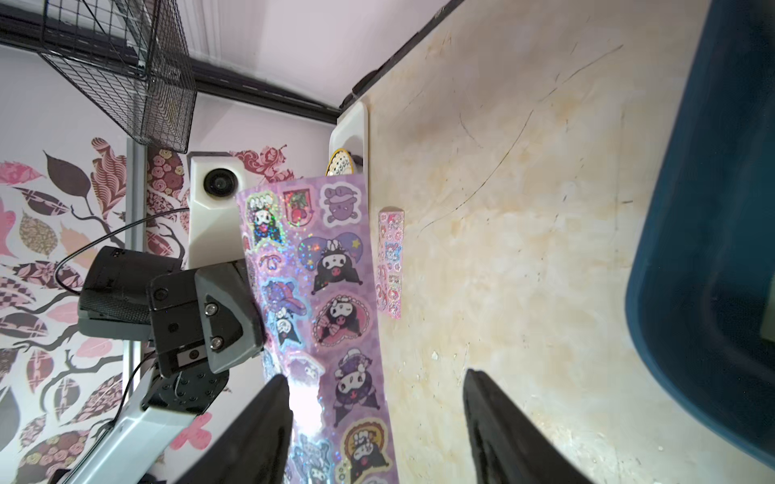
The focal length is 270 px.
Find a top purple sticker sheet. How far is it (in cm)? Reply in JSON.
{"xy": [305, 219], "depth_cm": 12.1}
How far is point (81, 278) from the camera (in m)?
0.561
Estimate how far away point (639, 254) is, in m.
0.142
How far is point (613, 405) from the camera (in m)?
0.202
